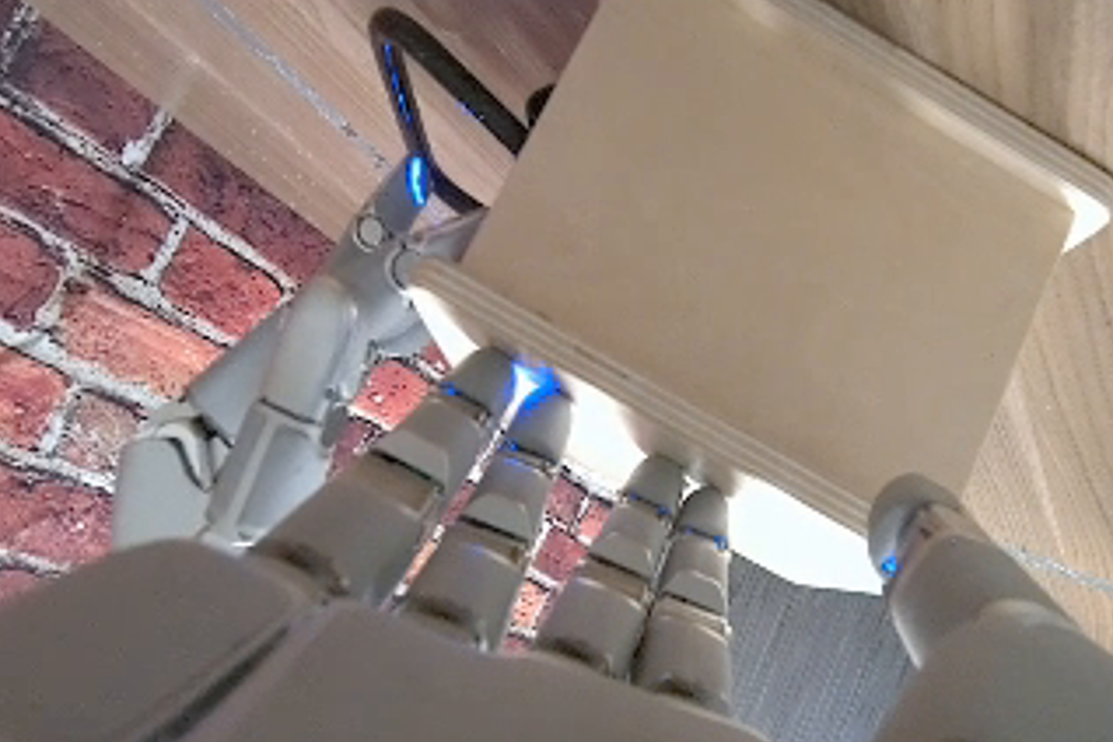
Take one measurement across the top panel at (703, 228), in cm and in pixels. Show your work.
Real span ~ 12.5 cm
Edges: (533, 135), (1002, 393)
Span in the image = sqrt((1002 - 533)**2 + (393 - 135)**2) = 535 px
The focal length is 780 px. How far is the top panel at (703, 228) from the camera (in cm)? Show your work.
Depth = focal length * real span / span in the image = 780 * 12.5 / 535 = 18.2 cm
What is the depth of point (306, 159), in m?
0.528
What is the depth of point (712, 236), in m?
0.184
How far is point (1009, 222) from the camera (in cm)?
19.8
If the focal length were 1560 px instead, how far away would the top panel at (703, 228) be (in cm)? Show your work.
Depth = focal length * real span / span in the image = 1560 * 12.5 / 535 = 36.4 cm
